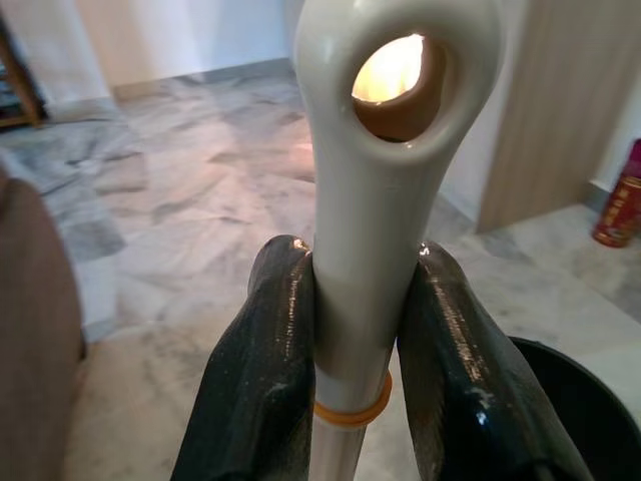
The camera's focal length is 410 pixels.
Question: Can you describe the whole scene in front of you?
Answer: Your two dark, shiny gripper fingers are on either side of a pale pole-like handle with a hole through its end and an orange band lower down. Behind it is a glossy, marble-patterned floor with pale walls. A brown object is at the left edge, a red can stands at the right, and something round and black is at the lower right.

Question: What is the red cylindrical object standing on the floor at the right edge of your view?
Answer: A can, possibly a spray can.

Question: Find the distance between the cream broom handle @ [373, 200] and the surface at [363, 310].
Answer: 2.5 centimeters.

